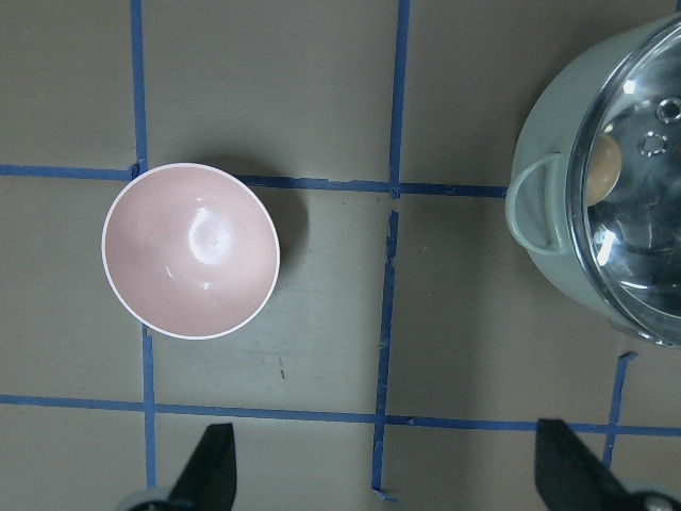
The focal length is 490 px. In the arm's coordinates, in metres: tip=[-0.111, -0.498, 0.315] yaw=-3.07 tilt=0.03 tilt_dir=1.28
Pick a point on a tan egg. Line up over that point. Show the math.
Tan egg: pixel (607, 159)
Going straight down, the gripper lands at: (362, 268)
Offset right in the image ≈ 0.190 m
Offset up in the image ≈ 0.098 m
Image right, in the arm's axes = (cos(yaw), sin(yaw)) = (cos(-3.07), sin(-3.07)) = (-0.997, -0.072)
Image up, in the arm's axes = (-sin(yaw), cos(yaw)) = (0.072, -0.997)
Move = offset right × image right + offset up × image up = 0.190 × (-0.997, -0.072) + 0.098 × (0.072, -0.997) = (-0.182, -0.111) m
New position = tip + move = (-0.111, -0.498) + (-0.182, -0.111) = (-0.293, -0.609) m
Length of the move = √((-0.182)² + (-0.111)²) = 0.213 m
Already lined up (within 0.02 m)? 0.213 ≥ 0.02, so no
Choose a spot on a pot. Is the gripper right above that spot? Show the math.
Pot: pixel (628, 223)
Going straight down, the gripper lands at: (362, 268)
Offset right in the image ≈ 0.231 m
Offset up in the image ≈ 0.044 m
Image right, in the arm's axes = (cos(yaw), sin(yaw)) = (cos(-3.07), sin(-3.07)) = (-0.997, -0.072)
Image up, in the arm's axes = (-sin(yaw), cos(yaw)) = (0.072, -0.997)
Move = offset right × image right + offset up × image up = 0.231 × (-0.997, -0.072) + 0.044 × (0.072, -0.997) = (-0.227, -0.060) m
New position = tip + move = (-0.111, -0.498) + (-0.227, -0.060) = (-0.338, -0.558) m
Length of the move = √((-0.227)² + (-0.060)²) = 0.235 m
Lined up (within 0.02 m)? 0.235 ≥ 0.02, so no
